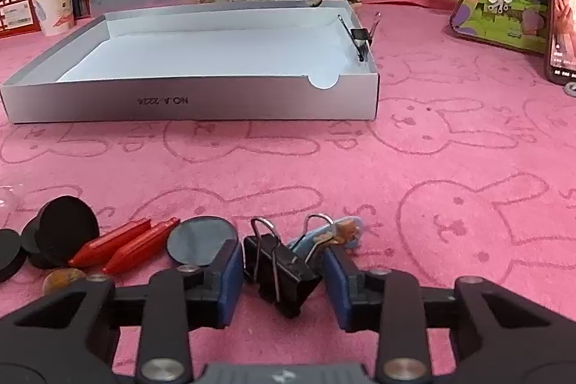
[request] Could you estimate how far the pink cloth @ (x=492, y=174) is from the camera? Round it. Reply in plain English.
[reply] Roughly 23 cm.
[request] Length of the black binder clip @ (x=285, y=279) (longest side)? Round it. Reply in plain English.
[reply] I'd say 3 cm.
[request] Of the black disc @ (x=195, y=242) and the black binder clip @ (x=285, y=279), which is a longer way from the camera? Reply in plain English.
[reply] I think the black disc.
